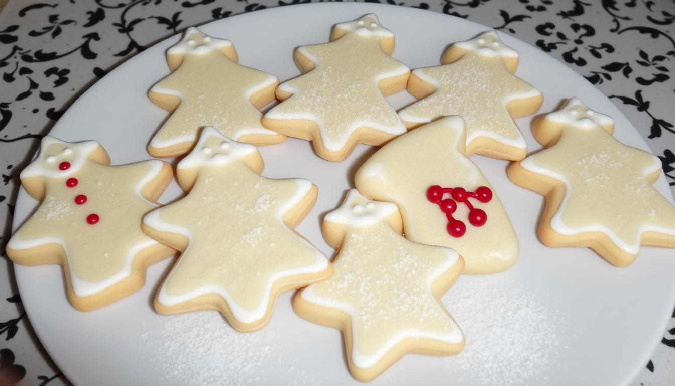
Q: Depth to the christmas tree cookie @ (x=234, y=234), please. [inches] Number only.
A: 13.1
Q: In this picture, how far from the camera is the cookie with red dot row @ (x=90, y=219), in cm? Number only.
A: 34.0
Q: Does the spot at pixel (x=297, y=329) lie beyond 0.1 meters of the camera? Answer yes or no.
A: yes
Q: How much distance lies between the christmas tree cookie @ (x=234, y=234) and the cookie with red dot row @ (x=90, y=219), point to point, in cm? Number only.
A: 6.1
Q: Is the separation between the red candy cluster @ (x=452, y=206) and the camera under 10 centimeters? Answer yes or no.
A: no
